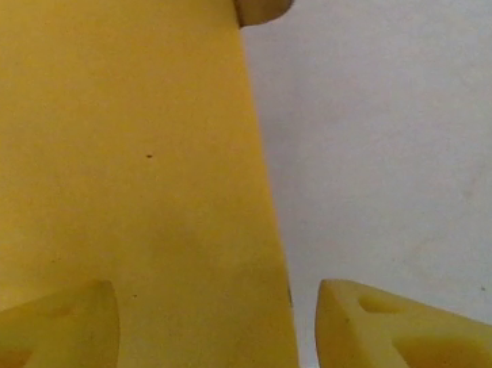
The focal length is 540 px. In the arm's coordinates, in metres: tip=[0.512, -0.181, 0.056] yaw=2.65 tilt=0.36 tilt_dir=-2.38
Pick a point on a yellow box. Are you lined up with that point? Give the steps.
Yellow box: pixel (6, 57)
Going straight down, the gripper lands at: (200, 242)
Error right in the image ~ -0.041 m
Error up in the image ~ 0.045 m
Image right, in the arm's axes = (cos(yaw), sin(yaw)) = (cos(2.65), sin(2.65)) = (-0.882, 0.472)
Image up, in the arm's axes = (-sin(yaw), cos(yaw)) = (-0.472, -0.882)
Move = error right * image right + error up * image up = -0.041 * (-0.882, 0.472) + 0.045 * (-0.472, -0.882) = (0.015, -0.059) m
Goal = tip + move = (0.512, -0.181) + (0.015, -0.059) = (0.527, -0.240) m
Length of the move = sqrt(0.015**2 + (-0.059)**2) = 0.061 m
Lined up (within 0.02 m)? 0.061 >= 0.02, so no
